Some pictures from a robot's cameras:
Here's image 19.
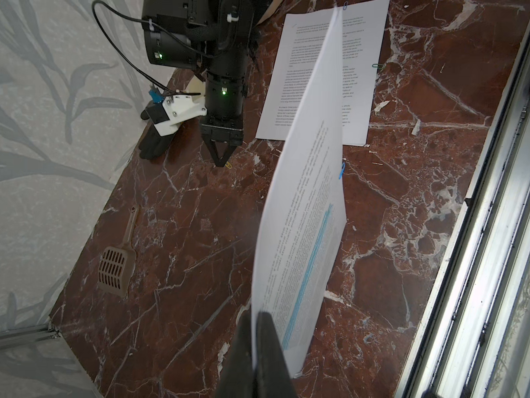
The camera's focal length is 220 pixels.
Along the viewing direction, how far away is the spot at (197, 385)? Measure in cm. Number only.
38.7

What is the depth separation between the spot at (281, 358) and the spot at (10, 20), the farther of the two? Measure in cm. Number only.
30.5

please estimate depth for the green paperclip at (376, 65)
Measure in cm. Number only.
42.4

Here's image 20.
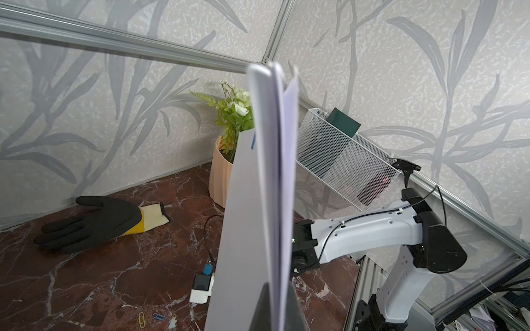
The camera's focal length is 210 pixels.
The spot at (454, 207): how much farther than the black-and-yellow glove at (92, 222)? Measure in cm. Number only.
11.7

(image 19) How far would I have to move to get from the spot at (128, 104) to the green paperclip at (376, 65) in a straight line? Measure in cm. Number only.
59.6

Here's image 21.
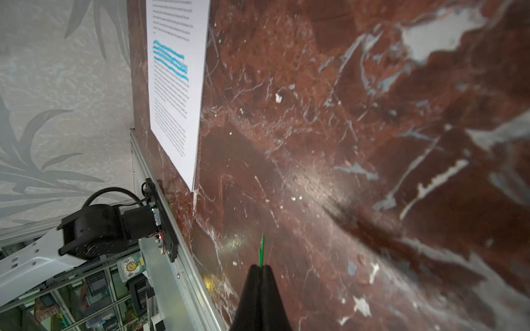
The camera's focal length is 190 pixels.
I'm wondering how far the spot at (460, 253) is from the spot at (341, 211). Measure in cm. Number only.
4.7

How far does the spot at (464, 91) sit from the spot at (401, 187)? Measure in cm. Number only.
3.9

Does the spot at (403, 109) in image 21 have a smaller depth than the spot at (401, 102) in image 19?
Yes

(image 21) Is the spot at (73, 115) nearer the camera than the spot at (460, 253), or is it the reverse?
spot at (460, 253)

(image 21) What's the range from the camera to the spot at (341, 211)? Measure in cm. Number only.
10.6

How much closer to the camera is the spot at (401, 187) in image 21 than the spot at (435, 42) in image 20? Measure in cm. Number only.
50.4

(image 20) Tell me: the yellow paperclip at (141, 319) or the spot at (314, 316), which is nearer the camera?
yellow paperclip at (141, 319)

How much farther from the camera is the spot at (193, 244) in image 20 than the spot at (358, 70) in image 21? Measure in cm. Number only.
50.5

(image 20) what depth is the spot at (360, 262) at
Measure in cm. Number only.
84.0

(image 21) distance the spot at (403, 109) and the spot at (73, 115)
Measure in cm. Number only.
70.4

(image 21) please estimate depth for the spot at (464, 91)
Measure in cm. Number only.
6.5

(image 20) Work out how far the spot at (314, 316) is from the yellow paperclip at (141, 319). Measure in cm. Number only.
41.2

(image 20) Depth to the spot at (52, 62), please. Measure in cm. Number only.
41.1

